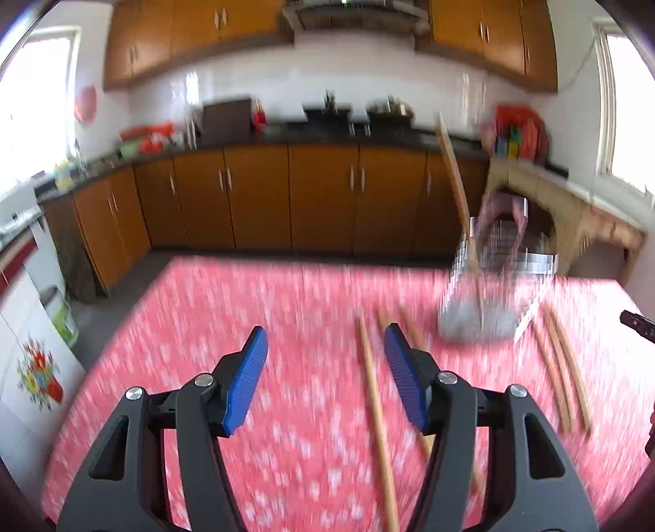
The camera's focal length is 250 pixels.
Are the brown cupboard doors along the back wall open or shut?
The brown cupboard doors are shut.
camera to the spot at [241, 130] distance pls
around 1.57 m
What depth does the camera see the spot at [352, 342] at?
around 0.29 m
From the camera, how far is the dark countertop at [327, 133]?
around 1.29 m
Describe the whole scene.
This is a kitchen with brown wooden cupboards, white walls and bright windows on both sides. In front is a table with a pink and white patterned cover, holding several wooden sticks and a clear container with utensils in it. A black gripper with blue pads reaches in from the bottom of the view.
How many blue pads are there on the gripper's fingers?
There are two blue pads, one on each finger.
Distance of the dark countertop at [327, 133] relative to the spot at [356, 205]?
around 0.45 m
